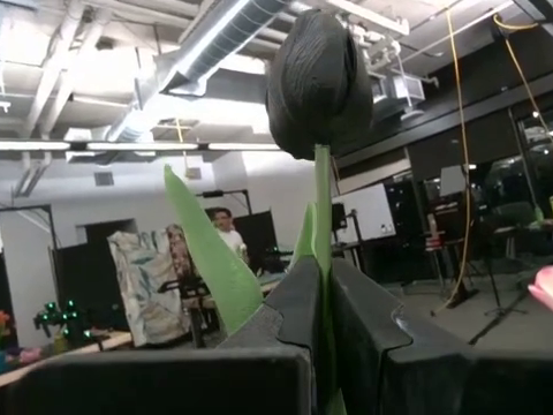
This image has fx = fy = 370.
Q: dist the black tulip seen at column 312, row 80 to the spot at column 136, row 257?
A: Best guess: 4614 mm.
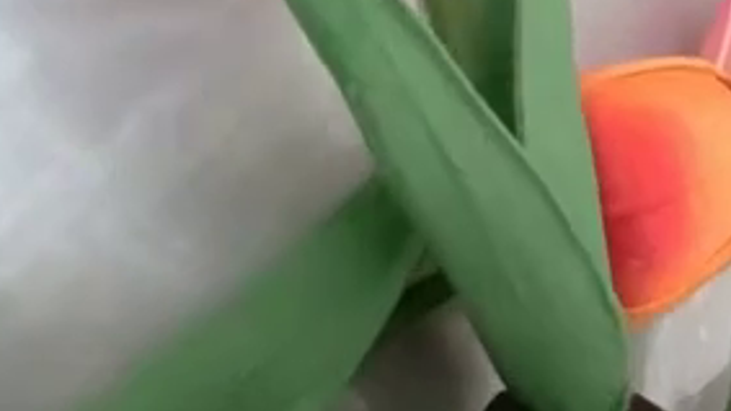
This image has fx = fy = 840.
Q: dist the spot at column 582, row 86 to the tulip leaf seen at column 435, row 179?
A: Best guess: 32 mm.
